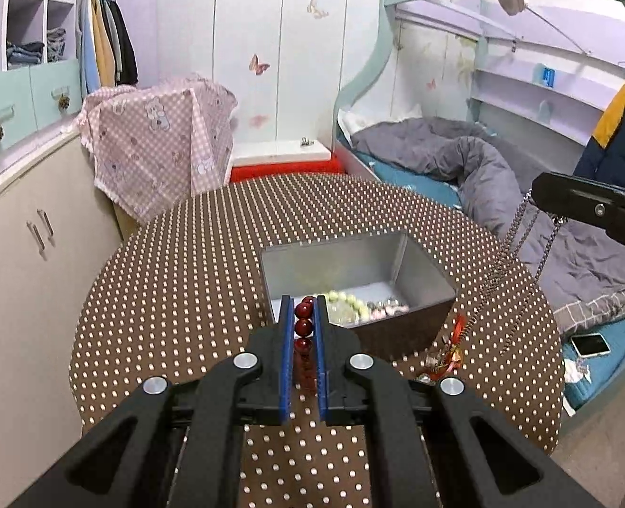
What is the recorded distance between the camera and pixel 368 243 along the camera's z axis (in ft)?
0.89

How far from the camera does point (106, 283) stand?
0.28m

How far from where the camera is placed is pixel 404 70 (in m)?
1.62

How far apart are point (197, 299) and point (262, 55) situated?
5.381 ft

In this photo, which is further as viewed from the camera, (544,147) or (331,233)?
(544,147)

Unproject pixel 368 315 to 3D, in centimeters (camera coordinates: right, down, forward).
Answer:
(5.2, 5.8, 27.0)

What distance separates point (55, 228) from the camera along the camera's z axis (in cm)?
63.1

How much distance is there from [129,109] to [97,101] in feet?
0.58

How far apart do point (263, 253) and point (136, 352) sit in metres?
0.15

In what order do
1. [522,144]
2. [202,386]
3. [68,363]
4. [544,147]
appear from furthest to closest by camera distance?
[522,144] → [544,147] → [68,363] → [202,386]

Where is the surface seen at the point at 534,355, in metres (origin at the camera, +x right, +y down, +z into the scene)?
(0.229, 0.110, 0.226)

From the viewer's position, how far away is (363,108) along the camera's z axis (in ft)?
5.67

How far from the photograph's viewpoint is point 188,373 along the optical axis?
0.21m

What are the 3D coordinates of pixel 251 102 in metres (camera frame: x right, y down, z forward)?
(-0.361, -0.902, 1.562)

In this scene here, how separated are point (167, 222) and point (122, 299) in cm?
15.3

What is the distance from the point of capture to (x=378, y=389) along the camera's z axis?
0.228ft

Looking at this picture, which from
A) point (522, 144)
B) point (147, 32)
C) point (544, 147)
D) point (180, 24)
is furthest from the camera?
point (522, 144)

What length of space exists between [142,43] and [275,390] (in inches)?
69.94

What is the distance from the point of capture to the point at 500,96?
5.071ft

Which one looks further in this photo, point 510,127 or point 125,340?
point 510,127

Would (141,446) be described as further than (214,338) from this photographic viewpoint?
No

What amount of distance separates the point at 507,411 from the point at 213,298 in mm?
298

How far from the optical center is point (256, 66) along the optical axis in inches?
56.32
